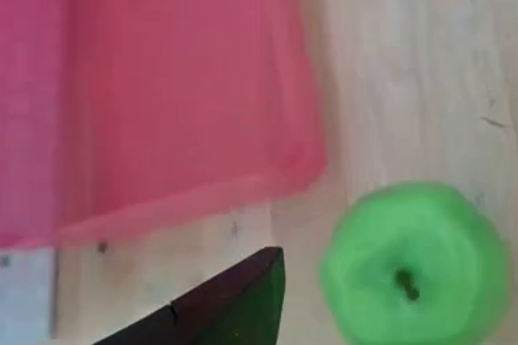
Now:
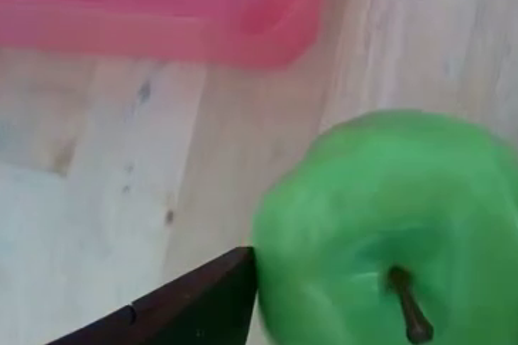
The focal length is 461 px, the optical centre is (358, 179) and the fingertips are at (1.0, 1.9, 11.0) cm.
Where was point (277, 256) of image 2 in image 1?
[338, 279]
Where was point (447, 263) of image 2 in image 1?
[428, 260]
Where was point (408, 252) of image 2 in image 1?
[404, 261]
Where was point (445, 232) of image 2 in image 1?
[422, 245]
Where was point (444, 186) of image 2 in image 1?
[415, 220]
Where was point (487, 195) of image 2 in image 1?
[438, 218]
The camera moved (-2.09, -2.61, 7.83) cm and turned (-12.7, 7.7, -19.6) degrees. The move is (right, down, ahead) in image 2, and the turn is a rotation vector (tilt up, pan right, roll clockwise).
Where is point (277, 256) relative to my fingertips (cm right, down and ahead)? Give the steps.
Same point in image 1: (338, 279)
Lens distortion: small
Corrected for the turn = (338, 279) rotated by (12.7, -7.7, 19.6) degrees = (262, 155)
Parallax in y = 155 − 256 = -101 px
Pixels from centre = 155 − 179 = -24 px
Depth = (focal length × move down − pixels from centre × move ahead) / parallax = (461 × (-2.61) − (-24) × 7.83) / (-101) = (-1203.21 − (-187.92)) / (-101) = -1015.29 / (-101) = 10.1 cm
Right of the camera = (x − centre x) × depth / focal length = (277 − 358) × 10.1 / 461 = -1.8 cm
Down from the camera = (y − centre y) × depth / focal length = (256 − 179) × 10.1 / 461 = 1.7 cm
Offset = (right, down, depth) − fingertips = (-1.8, 1.7, 10.1) − (1.0, 1.9, 11.0) = (-2.8, -0.2, -0.9) cm
Between the fingers? maybe
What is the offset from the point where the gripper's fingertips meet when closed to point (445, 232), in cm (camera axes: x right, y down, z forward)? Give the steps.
Same point in image 1: (422, 245)
Lens distortion: small
Corrected for the turn = (422, 245) rotated by (12.7, -7.7, 19.6) degrees = (352, 151)
Parallax in x = 352 − 445 = -93 px
Pixels from centre = 352 − 358 = -6 px
Depth = (focal length × move right − pixels from centre × move ahead) / parallax = (461 × (-2.09) − (-6) × 7.83) / (-93) = (-963.49 − (-46.98)) / (-93) = -916.51 / (-93) = 9.9 cm
Right of the camera = (x − centre x) × depth / focal length = (445 − 358) × 9.9 / 461 = 1.9 cm
Down from the camera = (y − centre y) × depth / focal length = (232 − 179) × 9.9 / 461 = 1.1 cm
Offset = (right, down, depth) − fingertips = (1.9, 1.1, 9.9) − (1.0, 1.9, 11.0) = (0.9, -0.8, -1.1) cm
Between the fingers? maybe
